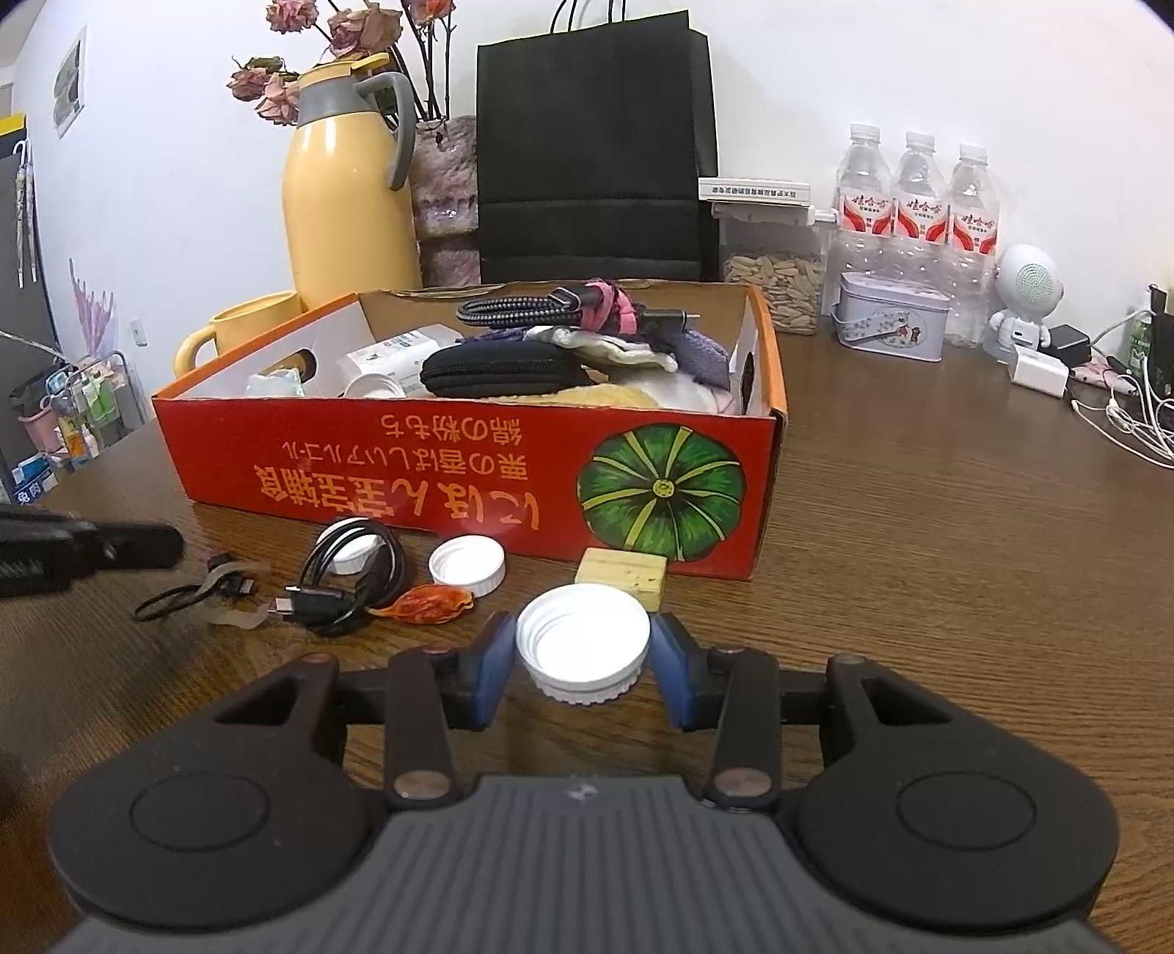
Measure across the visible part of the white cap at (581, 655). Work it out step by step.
True size ≈ 3.6 cm
Endpoints: (579, 704), (585, 583)
Size in pixels = √((585 − 579)² + (704 − 583)²) = 121 px
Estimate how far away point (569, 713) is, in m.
0.15
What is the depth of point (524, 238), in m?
0.55
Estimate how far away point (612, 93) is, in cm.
43.4
